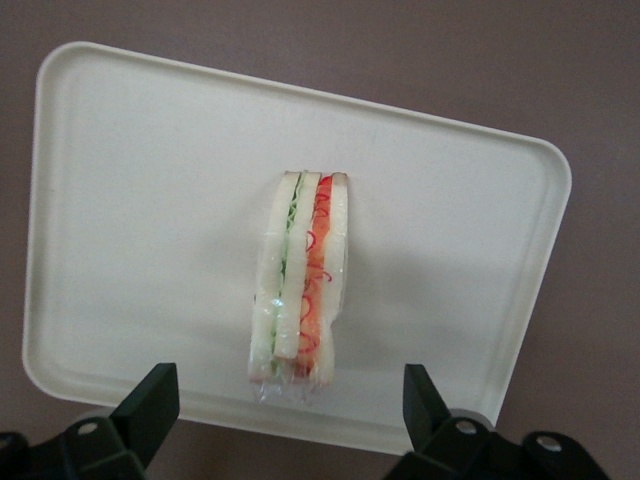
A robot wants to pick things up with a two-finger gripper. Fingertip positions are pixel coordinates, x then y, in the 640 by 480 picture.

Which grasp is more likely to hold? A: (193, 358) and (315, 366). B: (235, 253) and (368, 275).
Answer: B

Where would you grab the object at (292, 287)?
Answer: [[239, 268], [363, 276]]

